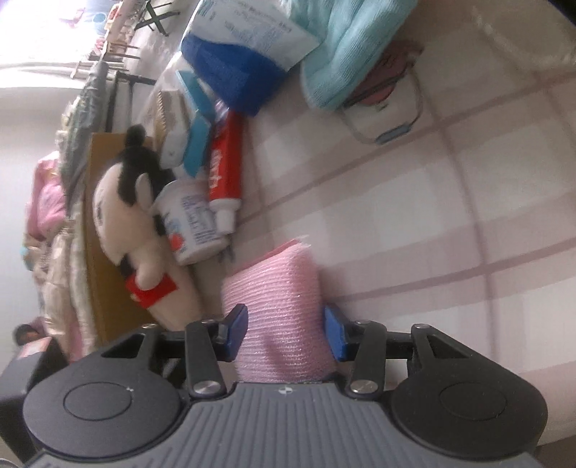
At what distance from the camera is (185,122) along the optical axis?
21.9 centimetres

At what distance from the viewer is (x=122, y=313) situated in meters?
0.312

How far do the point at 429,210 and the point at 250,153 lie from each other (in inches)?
6.00

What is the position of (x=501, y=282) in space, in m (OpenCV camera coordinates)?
(0.099, 0.017, 0.094)

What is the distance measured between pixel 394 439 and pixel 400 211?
0.385 feet

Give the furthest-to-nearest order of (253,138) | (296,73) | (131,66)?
(131,66) → (253,138) → (296,73)

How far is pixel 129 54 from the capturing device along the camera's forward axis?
205.0 cm

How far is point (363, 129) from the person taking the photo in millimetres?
148

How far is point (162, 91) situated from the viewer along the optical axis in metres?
0.222

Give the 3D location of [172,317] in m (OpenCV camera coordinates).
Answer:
(-0.115, 0.071, 0.246)

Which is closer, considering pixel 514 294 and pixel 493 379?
pixel 493 379

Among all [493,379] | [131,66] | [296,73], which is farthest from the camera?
[131,66]

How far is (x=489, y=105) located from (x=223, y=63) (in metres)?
0.178

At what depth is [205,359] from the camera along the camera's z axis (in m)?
0.075

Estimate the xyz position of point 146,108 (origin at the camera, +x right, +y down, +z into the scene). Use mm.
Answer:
(-268, -262, 413)

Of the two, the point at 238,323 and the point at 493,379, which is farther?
the point at 238,323

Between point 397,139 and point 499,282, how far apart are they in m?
0.093

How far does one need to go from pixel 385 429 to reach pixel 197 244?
195 millimetres

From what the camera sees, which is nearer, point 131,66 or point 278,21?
point 278,21

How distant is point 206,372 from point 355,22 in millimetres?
166

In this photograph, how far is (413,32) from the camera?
11.0 centimetres

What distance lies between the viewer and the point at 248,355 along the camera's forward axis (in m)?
0.170

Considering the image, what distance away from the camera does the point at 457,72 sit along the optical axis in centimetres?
10.1
